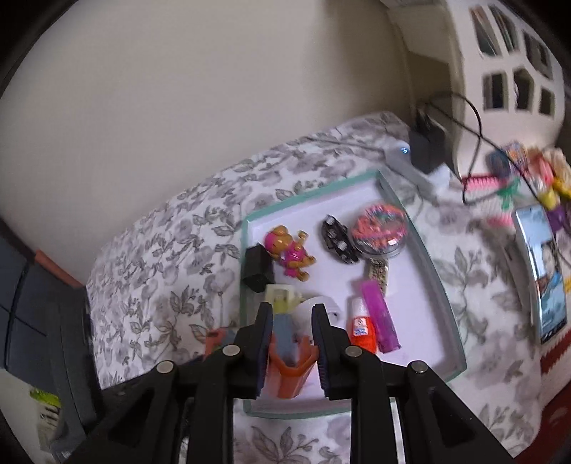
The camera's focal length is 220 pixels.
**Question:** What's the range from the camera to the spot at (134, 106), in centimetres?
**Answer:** It's 37.6 cm away.

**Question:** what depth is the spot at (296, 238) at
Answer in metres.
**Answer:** It's 0.323 m away.

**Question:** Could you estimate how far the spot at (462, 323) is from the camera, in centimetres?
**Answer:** Maybe 17.4 cm.

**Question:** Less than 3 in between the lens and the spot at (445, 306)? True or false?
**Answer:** false

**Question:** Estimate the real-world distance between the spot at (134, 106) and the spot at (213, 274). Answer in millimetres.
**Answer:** Approximately 511 mm.

